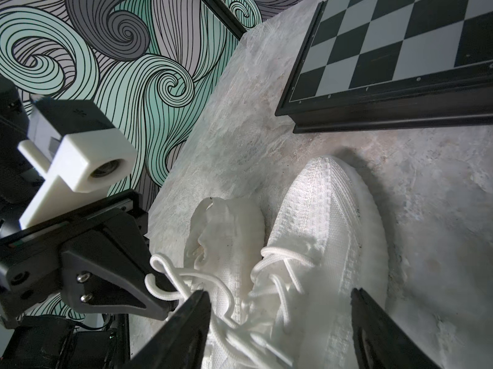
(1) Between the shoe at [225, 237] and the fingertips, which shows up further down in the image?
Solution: The fingertips.
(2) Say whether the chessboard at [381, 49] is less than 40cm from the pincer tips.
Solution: Yes.
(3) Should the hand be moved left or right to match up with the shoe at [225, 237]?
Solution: Left.
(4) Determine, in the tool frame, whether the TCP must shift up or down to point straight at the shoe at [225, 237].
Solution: Down.
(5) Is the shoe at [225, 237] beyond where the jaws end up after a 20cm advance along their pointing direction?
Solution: No.
